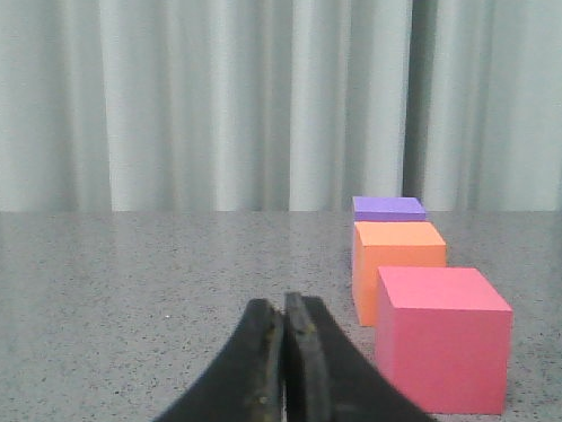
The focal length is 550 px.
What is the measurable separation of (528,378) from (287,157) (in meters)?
0.46

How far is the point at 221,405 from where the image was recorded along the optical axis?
0.07 m

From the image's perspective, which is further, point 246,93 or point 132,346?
point 246,93

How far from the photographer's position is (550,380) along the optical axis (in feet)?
1.08

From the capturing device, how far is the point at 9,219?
69.0 cm

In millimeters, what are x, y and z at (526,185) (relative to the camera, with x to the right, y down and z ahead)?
(322, -33, 731)

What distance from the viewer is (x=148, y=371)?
341 millimetres

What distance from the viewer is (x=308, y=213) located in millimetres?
711

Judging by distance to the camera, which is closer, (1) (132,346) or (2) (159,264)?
(1) (132,346)

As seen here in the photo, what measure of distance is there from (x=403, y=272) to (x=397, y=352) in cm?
5.8

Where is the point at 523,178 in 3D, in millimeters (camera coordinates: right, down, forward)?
(318, -42, 730)

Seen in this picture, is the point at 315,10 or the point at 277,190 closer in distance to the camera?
the point at 315,10

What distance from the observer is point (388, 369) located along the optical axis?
0.30 metres

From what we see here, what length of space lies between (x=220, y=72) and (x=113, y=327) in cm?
38.3

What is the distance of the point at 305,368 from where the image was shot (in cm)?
8.6

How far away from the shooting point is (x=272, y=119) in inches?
28.50

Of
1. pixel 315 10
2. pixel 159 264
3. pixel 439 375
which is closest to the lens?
pixel 439 375

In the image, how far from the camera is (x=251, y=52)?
69.5cm

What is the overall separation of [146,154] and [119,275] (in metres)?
0.26

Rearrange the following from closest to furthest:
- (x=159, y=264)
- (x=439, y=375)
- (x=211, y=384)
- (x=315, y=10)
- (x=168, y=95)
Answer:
(x=211, y=384) < (x=439, y=375) < (x=159, y=264) < (x=315, y=10) < (x=168, y=95)

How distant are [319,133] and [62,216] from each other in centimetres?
34.4

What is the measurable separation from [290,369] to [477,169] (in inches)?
27.59

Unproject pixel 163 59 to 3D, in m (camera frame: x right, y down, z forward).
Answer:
(-0.150, -0.193, 0.706)
